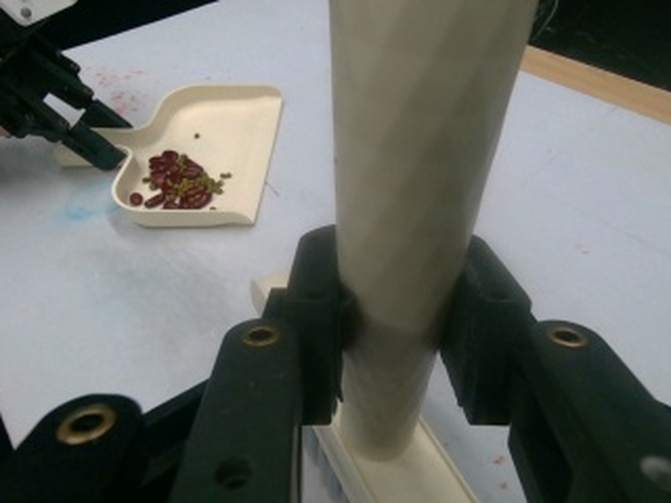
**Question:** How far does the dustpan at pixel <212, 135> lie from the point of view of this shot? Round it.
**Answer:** 0.40 metres

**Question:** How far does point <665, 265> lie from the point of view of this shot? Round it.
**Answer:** 0.28 metres

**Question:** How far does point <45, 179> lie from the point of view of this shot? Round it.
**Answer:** 0.37 metres

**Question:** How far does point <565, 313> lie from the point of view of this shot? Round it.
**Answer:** 0.26 metres

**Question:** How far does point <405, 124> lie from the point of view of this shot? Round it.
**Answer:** 0.06 metres

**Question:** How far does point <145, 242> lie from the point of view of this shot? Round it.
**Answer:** 0.32 metres

